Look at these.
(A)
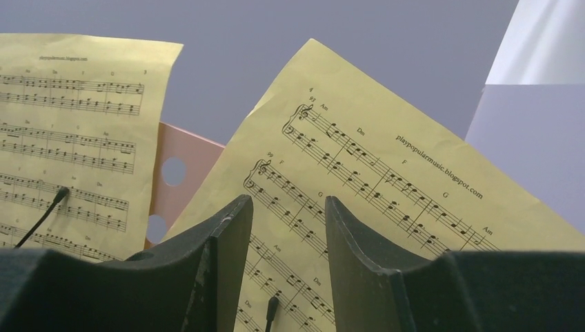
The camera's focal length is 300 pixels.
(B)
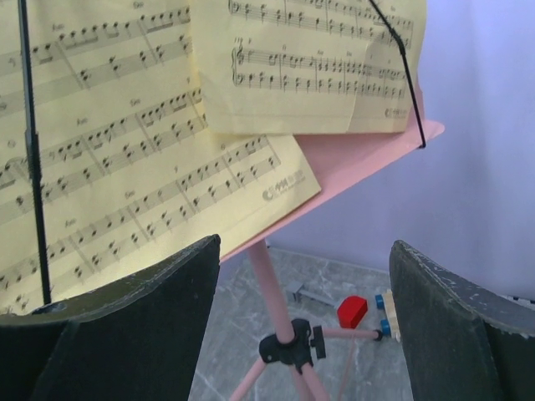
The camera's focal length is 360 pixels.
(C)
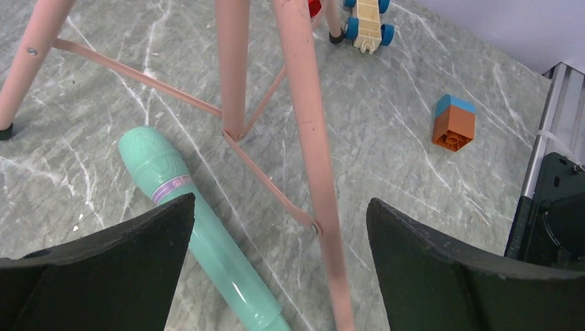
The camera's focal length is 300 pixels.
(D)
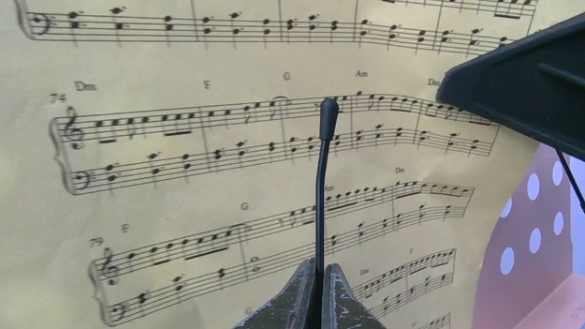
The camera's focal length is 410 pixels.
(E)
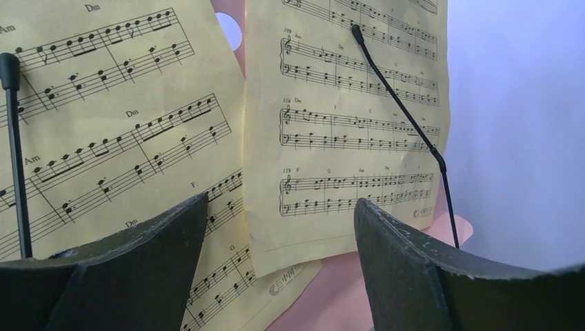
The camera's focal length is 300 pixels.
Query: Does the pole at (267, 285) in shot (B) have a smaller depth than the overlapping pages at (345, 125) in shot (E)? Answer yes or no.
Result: no
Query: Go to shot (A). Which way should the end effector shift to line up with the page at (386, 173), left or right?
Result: right
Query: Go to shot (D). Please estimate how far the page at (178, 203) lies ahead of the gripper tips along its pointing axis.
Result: 12 mm
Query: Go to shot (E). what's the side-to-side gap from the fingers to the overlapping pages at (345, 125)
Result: right 42 mm
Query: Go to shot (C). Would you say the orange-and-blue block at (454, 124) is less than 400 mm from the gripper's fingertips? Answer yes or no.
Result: yes
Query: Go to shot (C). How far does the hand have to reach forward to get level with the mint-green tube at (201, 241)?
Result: 26 mm
